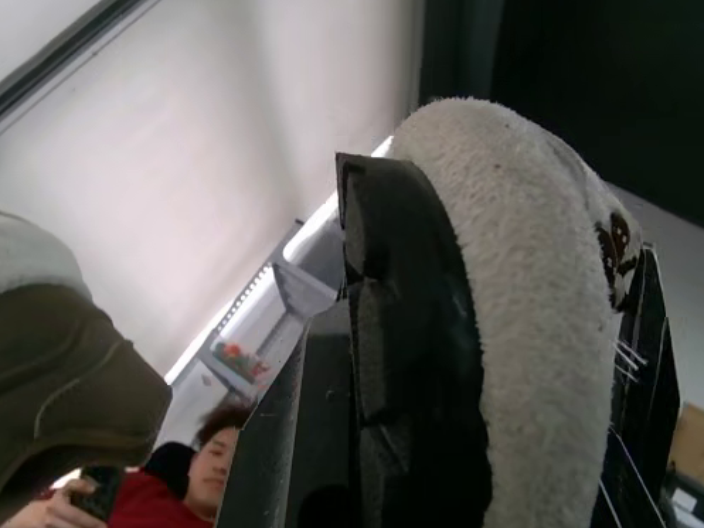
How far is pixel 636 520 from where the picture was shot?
6.4cm

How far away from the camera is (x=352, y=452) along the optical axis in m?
0.064

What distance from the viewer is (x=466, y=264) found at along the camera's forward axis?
0.062m

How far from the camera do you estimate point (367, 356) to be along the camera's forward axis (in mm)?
63

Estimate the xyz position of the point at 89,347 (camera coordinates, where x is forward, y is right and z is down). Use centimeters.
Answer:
(19.7, -9.3, 3.0)

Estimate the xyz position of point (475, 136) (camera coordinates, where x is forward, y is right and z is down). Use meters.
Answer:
(0.069, 0.015, -0.016)

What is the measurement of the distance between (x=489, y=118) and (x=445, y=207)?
0.047 ft

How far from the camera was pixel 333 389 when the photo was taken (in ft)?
0.227

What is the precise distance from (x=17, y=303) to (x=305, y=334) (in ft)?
0.493

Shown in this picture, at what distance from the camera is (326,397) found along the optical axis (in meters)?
0.068

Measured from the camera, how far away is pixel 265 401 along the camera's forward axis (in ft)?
0.235

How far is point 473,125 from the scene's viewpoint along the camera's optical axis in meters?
0.071

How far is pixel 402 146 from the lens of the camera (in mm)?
78

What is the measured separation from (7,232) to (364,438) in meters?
0.188

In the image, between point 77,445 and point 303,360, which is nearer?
point 303,360

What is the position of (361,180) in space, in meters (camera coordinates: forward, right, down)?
(0.070, 0.001, -0.010)

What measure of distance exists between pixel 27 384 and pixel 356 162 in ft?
0.515

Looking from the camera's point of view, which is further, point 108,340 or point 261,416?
point 108,340

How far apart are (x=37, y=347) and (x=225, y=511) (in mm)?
151

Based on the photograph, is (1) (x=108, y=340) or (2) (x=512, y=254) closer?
(2) (x=512, y=254)

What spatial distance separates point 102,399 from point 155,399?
0.020m
